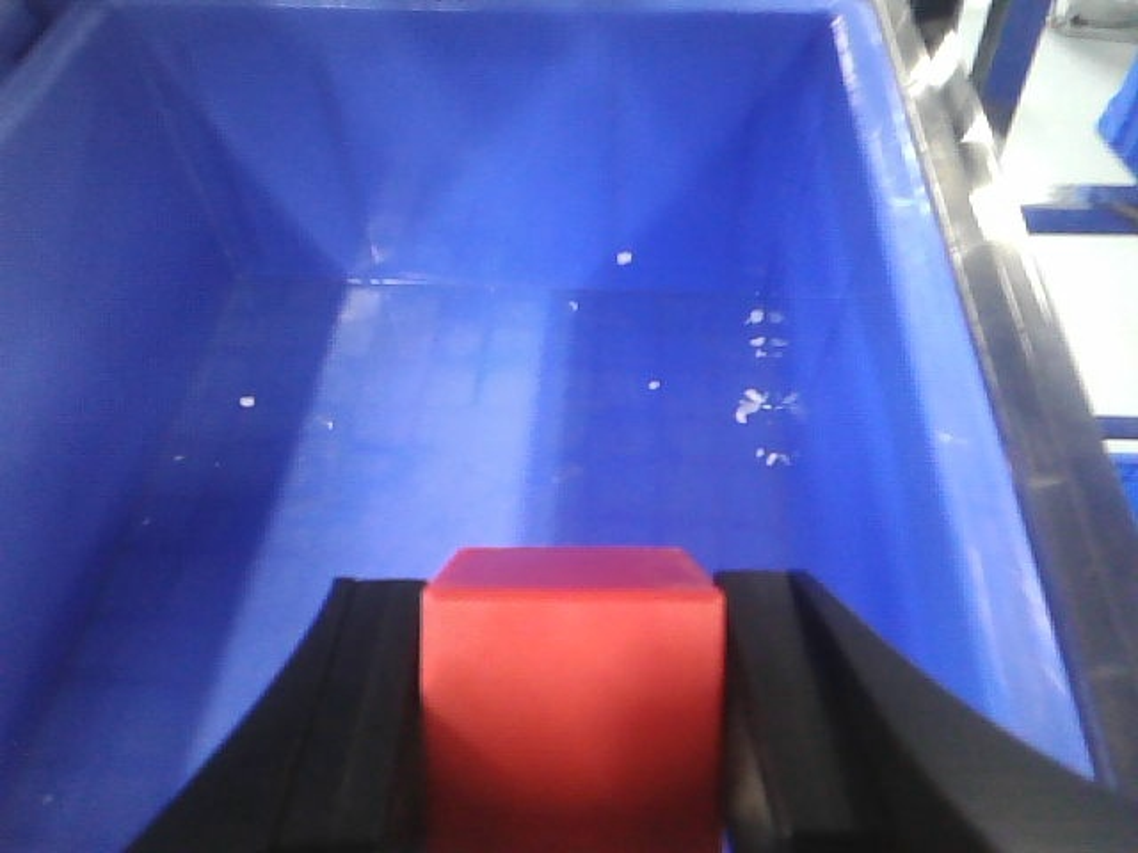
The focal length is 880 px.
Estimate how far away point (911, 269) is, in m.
0.28
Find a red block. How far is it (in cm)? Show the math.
Location: (571, 674)
Endpoints: (424, 700), (721, 700)
Span in the image = 721 − 424 = 297 px
True span ≈ 3.2 cm
Distance = focal length × true span / span in the image = 880 × 3.2 / 297 = 9.5 cm
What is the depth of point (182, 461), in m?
0.44
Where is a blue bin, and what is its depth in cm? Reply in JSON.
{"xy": [384, 285], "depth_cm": 51.4}
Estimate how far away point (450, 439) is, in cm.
44.5
